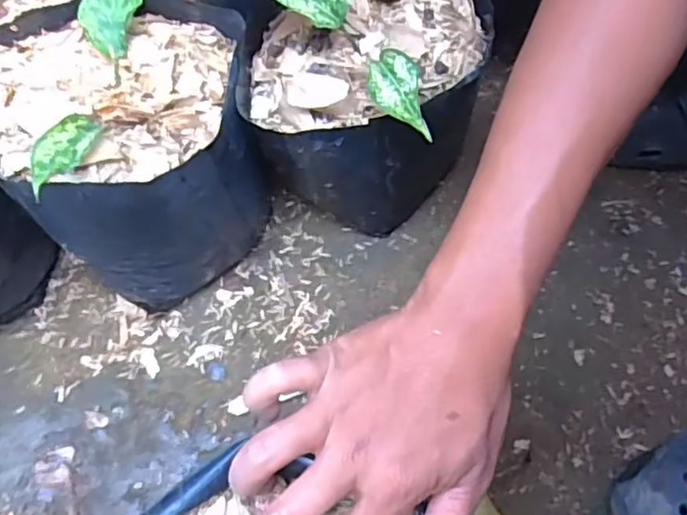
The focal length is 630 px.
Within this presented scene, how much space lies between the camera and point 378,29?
0.421 meters

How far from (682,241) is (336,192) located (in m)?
0.303

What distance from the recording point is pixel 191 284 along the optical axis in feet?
1.580

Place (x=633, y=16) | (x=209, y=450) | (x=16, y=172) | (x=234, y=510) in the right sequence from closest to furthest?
(x=633, y=16), (x=234, y=510), (x=16, y=172), (x=209, y=450)

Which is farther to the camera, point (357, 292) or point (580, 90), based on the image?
point (357, 292)

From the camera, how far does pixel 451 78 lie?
39.6 cm

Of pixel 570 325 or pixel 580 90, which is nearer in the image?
pixel 580 90

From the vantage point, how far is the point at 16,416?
1.598ft

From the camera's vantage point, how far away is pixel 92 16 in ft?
1.308

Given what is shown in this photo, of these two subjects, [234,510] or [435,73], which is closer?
[234,510]

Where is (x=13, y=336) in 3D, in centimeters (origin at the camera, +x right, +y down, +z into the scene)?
(-24.7, 5.8, 50.5)

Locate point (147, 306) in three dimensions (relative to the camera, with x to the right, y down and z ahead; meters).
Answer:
(-0.145, 0.035, 0.489)

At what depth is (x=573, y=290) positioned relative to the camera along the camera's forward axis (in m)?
0.501

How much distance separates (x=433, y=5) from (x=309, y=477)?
30.2 cm

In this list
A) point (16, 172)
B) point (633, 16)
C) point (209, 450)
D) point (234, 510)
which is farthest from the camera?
point (209, 450)

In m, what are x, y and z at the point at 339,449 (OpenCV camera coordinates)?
(-0.001, 0.089, 0.305)

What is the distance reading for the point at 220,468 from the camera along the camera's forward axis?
328mm

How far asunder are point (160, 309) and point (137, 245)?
92mm

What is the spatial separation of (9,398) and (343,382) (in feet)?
0.986

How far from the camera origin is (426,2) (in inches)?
16.29

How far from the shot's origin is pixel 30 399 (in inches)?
19.29

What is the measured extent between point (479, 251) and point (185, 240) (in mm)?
208

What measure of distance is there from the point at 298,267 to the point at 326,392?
0.207m
